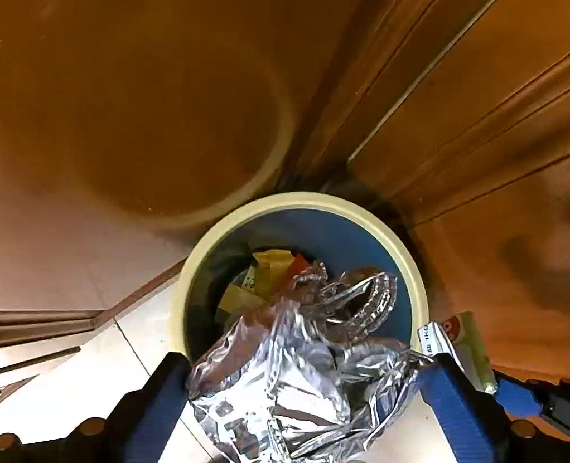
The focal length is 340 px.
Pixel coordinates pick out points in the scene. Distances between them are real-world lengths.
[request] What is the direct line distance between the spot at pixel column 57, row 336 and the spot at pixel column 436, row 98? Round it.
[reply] It comes to 38cm.
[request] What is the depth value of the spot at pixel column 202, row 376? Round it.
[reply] It's about 10cm away.
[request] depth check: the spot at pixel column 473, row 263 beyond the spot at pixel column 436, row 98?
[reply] Yes.
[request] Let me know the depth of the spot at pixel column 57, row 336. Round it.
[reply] The depth is 26cm.
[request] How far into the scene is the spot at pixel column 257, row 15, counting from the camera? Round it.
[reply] 9cm from the camera.
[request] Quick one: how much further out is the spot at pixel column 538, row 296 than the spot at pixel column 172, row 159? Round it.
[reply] My estimate is 5cm.
